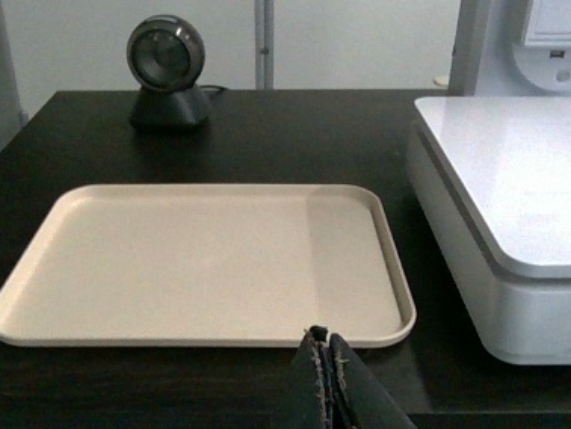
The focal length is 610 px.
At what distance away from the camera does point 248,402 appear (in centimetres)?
37.9

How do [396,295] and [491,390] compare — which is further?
[396,295]

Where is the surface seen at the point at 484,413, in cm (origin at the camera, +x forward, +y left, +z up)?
(37.0, -11.9, -12.0)

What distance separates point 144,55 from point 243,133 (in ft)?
0.49

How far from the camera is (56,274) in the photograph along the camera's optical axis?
0.48 m

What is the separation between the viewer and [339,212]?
56.7 centimetres

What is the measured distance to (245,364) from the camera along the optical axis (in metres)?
0.41

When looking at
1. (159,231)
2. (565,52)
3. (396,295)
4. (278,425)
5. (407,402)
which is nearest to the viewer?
(278,425)

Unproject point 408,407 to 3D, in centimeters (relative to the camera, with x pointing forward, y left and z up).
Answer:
(37.3, -7.5, -11.7)

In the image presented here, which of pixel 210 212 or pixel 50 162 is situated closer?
pixel 210 212

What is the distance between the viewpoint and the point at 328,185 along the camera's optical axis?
59.1 cm

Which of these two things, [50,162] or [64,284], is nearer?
[64,284]

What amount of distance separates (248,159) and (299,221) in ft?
0.49

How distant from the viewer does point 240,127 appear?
0.76 m

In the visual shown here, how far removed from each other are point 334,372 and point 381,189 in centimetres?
53.5

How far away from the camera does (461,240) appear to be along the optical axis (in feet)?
1.43

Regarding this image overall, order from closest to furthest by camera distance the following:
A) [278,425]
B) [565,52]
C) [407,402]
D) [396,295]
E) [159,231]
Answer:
[278,425], [407,402], [396,295], [159,231], [565,52]

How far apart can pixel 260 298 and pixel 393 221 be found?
0.539 ft

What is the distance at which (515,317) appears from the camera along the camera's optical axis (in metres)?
0.37

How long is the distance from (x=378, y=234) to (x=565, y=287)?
194 mm

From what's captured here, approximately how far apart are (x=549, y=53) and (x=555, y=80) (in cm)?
3.5

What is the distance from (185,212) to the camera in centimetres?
57.1

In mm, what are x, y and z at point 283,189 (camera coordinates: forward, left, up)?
(592, 2, 24)
